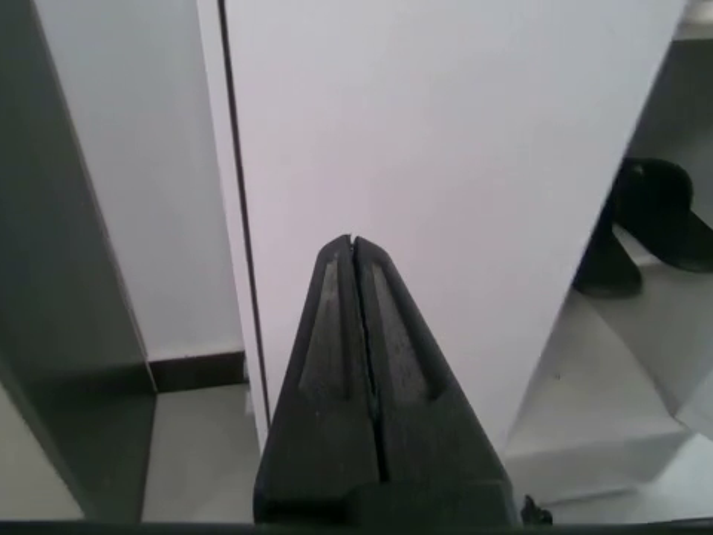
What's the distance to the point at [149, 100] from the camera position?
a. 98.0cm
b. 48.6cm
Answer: b
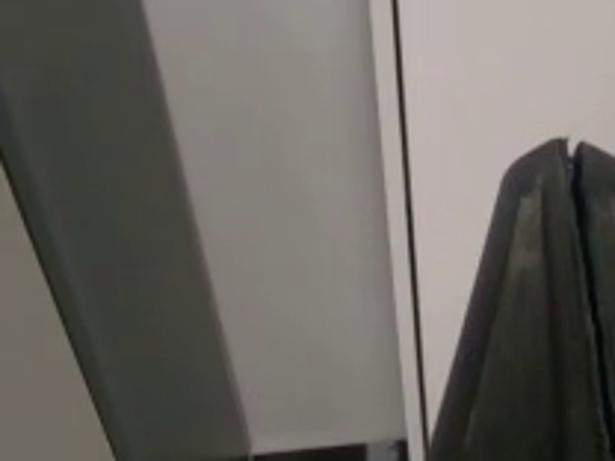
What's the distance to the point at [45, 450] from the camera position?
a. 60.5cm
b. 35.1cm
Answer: a
